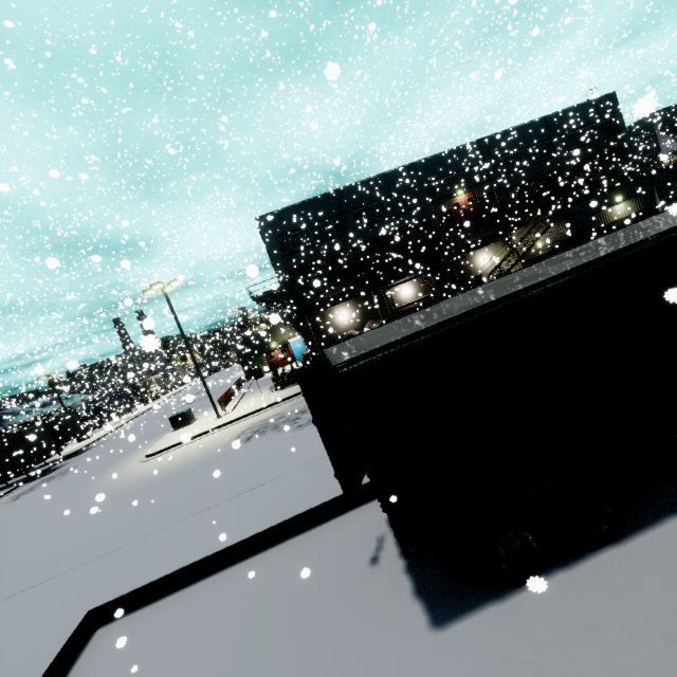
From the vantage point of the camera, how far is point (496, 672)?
4016 millimetres

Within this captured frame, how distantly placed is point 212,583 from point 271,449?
6656mm

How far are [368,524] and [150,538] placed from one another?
22.0 feet

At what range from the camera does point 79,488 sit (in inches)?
811

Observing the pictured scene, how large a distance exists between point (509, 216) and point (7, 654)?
4245 centimetres

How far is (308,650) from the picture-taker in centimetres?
518

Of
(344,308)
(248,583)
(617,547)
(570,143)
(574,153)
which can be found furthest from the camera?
(570,143)

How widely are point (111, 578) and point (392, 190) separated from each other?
34744 millimetres

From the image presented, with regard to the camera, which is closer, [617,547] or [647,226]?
[617,547]

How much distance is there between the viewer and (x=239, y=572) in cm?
755

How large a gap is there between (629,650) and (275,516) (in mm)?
6687

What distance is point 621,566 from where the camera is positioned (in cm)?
462

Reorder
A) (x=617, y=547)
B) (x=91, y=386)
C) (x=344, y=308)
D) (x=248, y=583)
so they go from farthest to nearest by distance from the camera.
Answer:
(x=91, y=386) > (x=344, y=308) > (x=248, y=583) > (x=617, y=547)

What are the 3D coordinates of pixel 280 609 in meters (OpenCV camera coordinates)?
(-1.04, 4.90, 6.11)

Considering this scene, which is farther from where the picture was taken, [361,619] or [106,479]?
[106,479]

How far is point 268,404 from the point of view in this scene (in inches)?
862

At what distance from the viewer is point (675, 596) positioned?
407 centimetres

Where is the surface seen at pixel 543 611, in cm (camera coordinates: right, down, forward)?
(269, 359, 444)

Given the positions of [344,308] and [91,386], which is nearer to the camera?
[344,308]

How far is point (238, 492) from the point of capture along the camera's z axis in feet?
34.3

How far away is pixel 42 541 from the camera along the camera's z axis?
45.7 ft

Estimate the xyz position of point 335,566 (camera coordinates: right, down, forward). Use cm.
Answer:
(-5, 446, 663)

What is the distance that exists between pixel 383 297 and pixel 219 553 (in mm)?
28681
